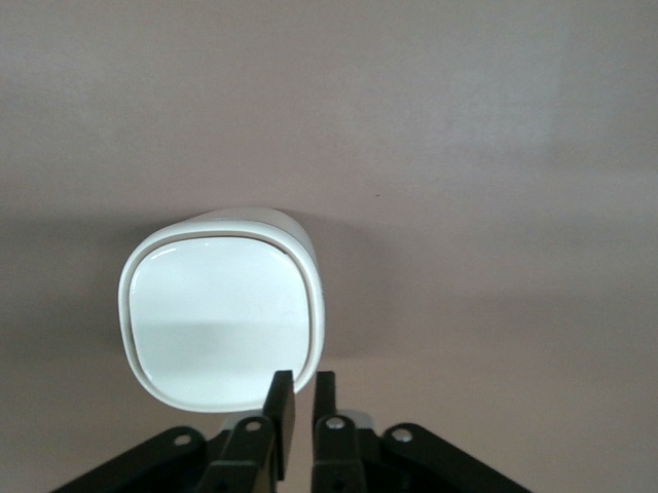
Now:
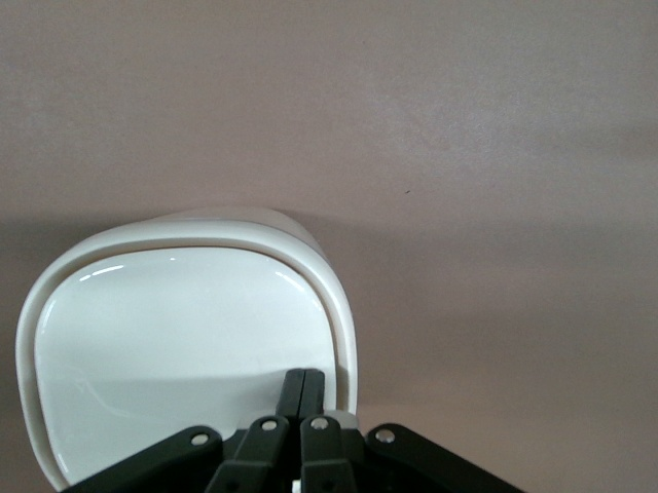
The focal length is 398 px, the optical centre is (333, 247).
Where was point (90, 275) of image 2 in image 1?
[157, 255]
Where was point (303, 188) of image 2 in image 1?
[299, 193]
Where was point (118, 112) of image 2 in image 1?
[164, 138]
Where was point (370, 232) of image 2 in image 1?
[350, 226]
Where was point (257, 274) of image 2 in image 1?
[258, 252]
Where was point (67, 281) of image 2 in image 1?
[144, 260]
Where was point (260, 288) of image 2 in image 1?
[260, 260]
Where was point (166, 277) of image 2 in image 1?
[204, 254]
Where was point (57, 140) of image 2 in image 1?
[121, 159]
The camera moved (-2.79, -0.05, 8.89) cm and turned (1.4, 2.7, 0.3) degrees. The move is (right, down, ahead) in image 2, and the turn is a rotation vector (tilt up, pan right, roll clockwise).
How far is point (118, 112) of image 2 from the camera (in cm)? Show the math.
Same point in image 1: (164, 138)
Lens distortion: small
Without the rotation = (164, 138) rotated by (-1.4, -2.7, -0.3) degrees = (142, 147)
Parallax in y = 147 − 112 = 35 px
Pixels from centre = 147 − 247 = -100 px
Depth = (focal length × move down − pixels from centre × move ahead) / parallax = (398 × (-0.05) − (-100) × 8.89) / 35 = (-19.9 − (-889)) / 35 = 869.1 / 35 = 24.8 cm
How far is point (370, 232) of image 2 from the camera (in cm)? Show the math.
Same point in image 1: (350, 226)
Lens distortion: small
Without the rotation = (350, 226) rotated by (-1.4, -2.7, -0.3) degrees = (331, 236)
Parallax in x = 331 − 370 = -39 px
Pixels from centre = 331 − 333 = -2 px
Depth = (focal length × move right − pixels from centre × move ahead) / parallax = (398 × (-2.79) − (-2) × 8.89) / (-39) = (-1110.42 − (-17.78)) / (-39) = -1092.64 / (-39) = 28.0 cm
